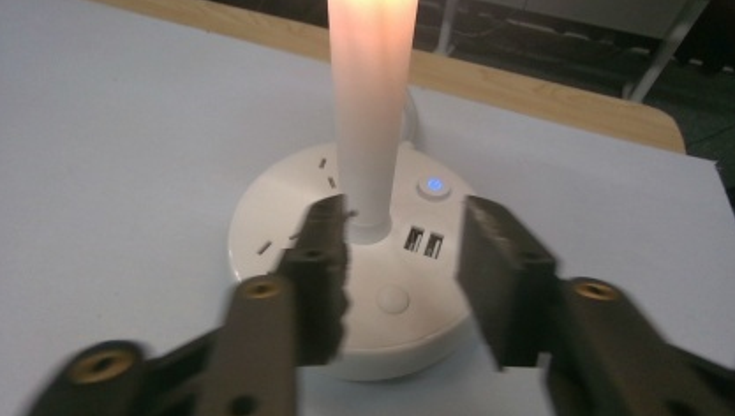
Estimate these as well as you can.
Query: checking depth order, the warm-lit stem seen at (372, 110) or the plain round button seen at (393, 298) nearer the camera?
Result: the warm-lit stem
Query: Distance to point (573, 207) exceeds distance to the lit blue power button seen at (434, 185) by how much, in centimeters?
Result: about 4.1 cm
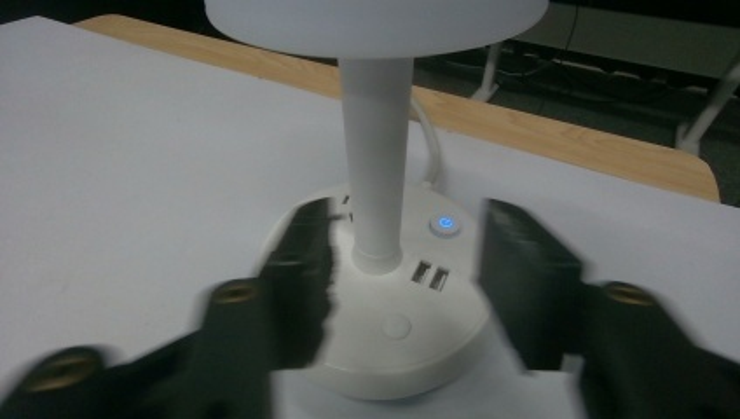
Query: checking depth order, the plain round button seen at (395, 325) or the straight white stem seen at (376, 166) nearer the camera?
Result: the straight white stem
Query: Distance to point (606, 206) exceeds distance to point (365, 212) by how much, in centimeters?
Result: about 9.8 cm
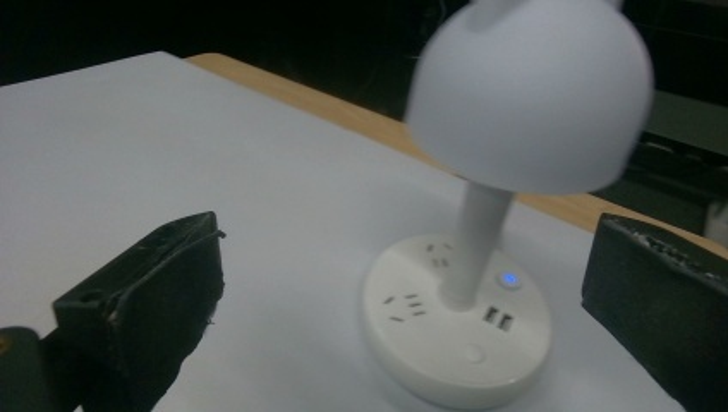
Query: checking depth order, the small blue light seen at (510, 278) or point (273, 186) nearer the camera?
Result: the small blue light seen at (510, 278)
Query: Distance to point (88, 265) exceeds distance to point (131, 272) by how much, in centimeters?
Result: about 20.6 cm
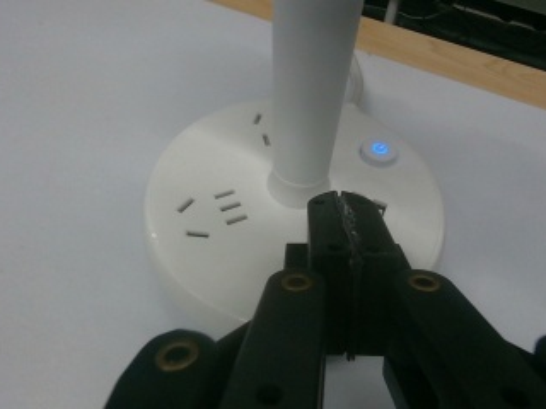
Query: checking depth order, the stem seen at (311, 84) or point (391, 109) nearer the camera?
Result: the stem seen at (311, 84)
